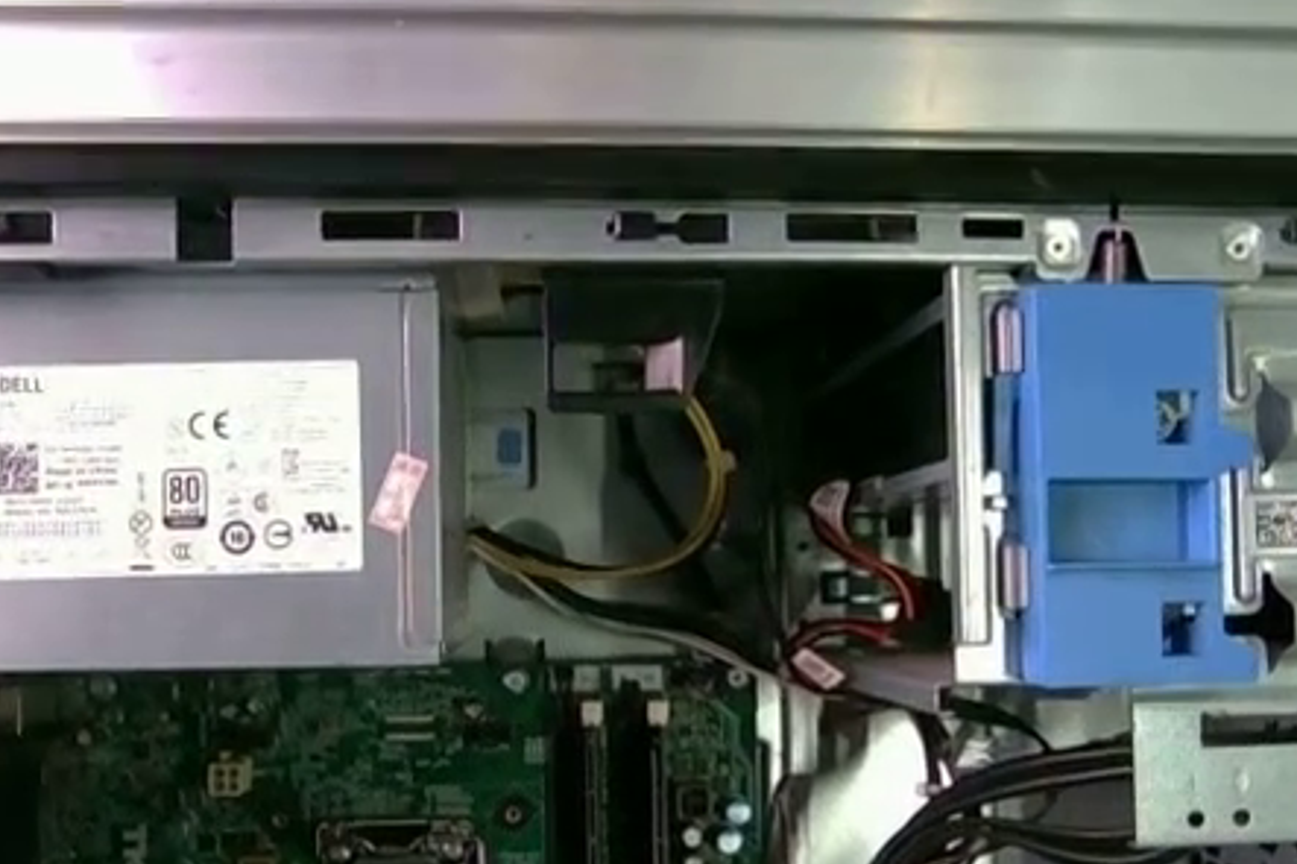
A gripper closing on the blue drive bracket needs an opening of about 4.4 cm.
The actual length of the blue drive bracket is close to 8.1 cm.
